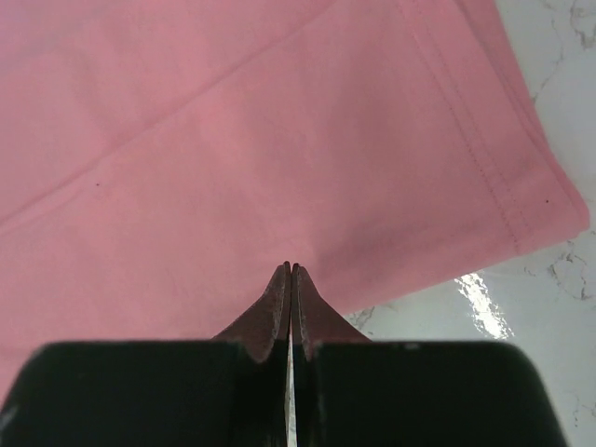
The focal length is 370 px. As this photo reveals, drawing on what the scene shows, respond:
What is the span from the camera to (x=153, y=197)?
20.3 centimetres

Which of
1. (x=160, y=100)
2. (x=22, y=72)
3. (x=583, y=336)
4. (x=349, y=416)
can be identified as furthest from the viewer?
(x=22, y=72)

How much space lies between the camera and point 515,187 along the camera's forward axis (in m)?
0.158

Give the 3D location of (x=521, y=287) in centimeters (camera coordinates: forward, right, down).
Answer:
(16.0, 10.0, 2.8)

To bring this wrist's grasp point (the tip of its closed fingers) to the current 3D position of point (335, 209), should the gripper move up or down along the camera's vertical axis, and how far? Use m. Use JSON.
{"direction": "up", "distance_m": 0.028}

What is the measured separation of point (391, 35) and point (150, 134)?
13.4 centimetres

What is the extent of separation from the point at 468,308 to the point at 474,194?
5.2 centimetres

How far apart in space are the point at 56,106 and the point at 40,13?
54mm

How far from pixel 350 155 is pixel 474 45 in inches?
2.80

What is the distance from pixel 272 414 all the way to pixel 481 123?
0.151 meters

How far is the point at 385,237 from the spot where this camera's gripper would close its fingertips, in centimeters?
5.2

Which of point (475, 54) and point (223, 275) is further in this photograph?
point (223, 275)

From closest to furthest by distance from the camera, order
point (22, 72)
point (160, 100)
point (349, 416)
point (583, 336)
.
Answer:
point (349, 416)
point (583, 336)
point (160, 100)
point (22, 72)

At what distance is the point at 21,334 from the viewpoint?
0.234 m

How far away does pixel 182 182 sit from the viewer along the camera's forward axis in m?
0.197

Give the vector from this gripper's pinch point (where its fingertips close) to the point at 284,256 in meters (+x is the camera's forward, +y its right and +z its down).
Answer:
(0.037, -0.004, -0.004)

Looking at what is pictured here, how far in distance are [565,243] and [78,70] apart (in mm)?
266

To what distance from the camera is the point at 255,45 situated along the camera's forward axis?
0.596ft

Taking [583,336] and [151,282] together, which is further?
[151,282]

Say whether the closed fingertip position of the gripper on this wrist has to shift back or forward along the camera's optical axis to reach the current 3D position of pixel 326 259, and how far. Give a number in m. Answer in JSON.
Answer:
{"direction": "forward", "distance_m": 0.032}

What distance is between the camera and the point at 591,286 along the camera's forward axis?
0.153m

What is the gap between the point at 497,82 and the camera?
6.16 inches

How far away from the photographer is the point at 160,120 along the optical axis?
7.80 inches

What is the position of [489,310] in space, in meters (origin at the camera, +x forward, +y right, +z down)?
(0.164, 0.088, 0.039)

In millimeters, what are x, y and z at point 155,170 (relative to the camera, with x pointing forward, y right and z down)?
(201, -78, -30)

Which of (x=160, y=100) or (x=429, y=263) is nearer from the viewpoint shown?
(x=429, y=263)

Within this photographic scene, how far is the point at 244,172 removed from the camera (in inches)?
7.40
